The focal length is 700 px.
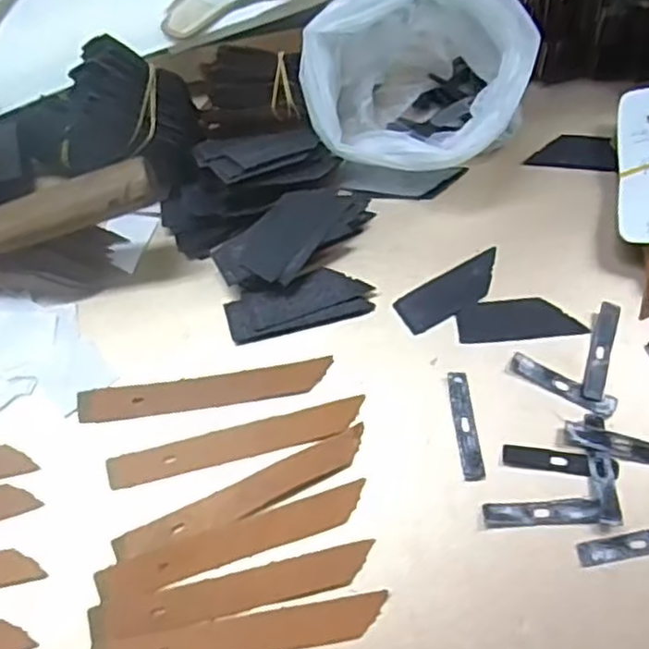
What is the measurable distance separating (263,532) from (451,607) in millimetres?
91

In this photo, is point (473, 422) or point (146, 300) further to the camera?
point (146, 300)

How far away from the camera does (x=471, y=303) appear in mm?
370

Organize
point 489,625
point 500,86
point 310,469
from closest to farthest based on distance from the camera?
point 489,625
point 310,469
point 500,86

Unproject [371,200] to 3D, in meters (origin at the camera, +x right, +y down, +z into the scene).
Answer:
(0.027, -0.071, 0.401)

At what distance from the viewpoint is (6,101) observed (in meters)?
0.41

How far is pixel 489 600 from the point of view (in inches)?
11.97

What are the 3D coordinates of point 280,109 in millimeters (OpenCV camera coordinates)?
(-25, -125, 411)

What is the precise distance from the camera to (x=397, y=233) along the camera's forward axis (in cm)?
39.3

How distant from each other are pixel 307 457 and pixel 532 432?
11.0cm

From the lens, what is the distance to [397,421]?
1.123 feet

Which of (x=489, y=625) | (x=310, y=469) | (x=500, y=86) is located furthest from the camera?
(x=500, y=86)

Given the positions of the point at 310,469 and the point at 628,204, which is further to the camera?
the point at 628,204

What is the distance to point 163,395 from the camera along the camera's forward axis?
35.5 cm

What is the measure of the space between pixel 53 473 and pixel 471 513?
201mm

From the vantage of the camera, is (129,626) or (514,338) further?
(514,338)

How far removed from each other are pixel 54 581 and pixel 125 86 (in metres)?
0.24

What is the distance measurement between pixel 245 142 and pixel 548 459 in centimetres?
23.1

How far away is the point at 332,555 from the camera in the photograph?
31.6cm

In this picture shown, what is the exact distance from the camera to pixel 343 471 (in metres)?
0.33

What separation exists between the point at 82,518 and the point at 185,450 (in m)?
0.06

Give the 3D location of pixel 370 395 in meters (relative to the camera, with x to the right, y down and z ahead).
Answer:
(0.023, 0.035, 0.349)

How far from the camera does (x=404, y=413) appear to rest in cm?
34.4
